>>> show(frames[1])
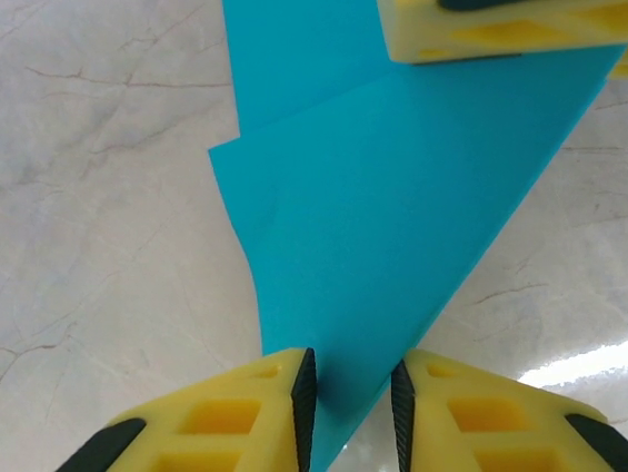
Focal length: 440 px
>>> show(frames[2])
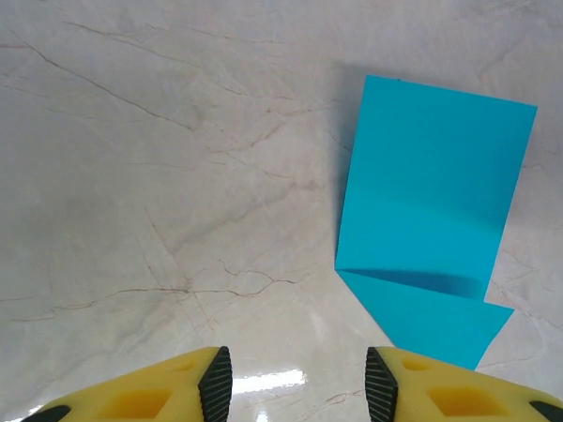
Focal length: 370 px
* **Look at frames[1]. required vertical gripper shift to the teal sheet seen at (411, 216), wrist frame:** up by 0.026 m
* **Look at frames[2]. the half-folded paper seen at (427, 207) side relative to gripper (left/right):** right
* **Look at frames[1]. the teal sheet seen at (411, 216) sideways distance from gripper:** right by 0.014 m
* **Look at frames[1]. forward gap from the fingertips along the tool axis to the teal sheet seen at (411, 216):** 0.022 m
